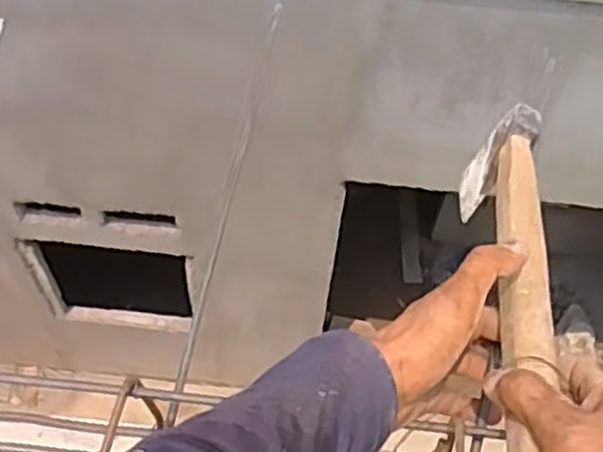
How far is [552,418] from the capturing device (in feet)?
1.31

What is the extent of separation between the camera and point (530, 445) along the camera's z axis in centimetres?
41.2

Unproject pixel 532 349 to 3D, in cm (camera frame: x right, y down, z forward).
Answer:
(13.8, 7.4, 45.1)

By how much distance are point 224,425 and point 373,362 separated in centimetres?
10.3

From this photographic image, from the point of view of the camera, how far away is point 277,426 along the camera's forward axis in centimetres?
36.7

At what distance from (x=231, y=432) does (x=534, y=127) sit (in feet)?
1.19

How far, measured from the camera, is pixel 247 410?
0.37 meters

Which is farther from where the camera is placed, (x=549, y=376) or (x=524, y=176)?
(x=524, y=176)

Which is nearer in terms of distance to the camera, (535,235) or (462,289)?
(462,289)

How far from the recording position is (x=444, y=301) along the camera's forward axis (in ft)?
1.46

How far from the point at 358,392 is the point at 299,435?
4.8 cm

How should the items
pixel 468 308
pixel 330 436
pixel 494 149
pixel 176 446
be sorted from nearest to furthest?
pixel 176 446 → pixel 330 436 → pixel 468 308 → pixel 494 149

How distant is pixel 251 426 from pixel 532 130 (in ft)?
1.15

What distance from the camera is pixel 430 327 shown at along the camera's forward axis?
1.444 feet

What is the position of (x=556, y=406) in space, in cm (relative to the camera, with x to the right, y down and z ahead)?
(13.6, 9.6, 40.3)

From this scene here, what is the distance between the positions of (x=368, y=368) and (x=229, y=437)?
10.1 cm

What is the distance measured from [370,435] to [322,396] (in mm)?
46

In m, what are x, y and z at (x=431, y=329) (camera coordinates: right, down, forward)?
(0.075, 0.060, 0.439)

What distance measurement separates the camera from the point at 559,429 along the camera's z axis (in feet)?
1.29

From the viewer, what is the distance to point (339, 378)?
0.40 metres

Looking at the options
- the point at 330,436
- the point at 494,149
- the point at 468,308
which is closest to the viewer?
the point at 330,436

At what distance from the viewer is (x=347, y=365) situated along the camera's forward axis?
41.5 centimetres

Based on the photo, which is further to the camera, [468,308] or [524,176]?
[524,176]
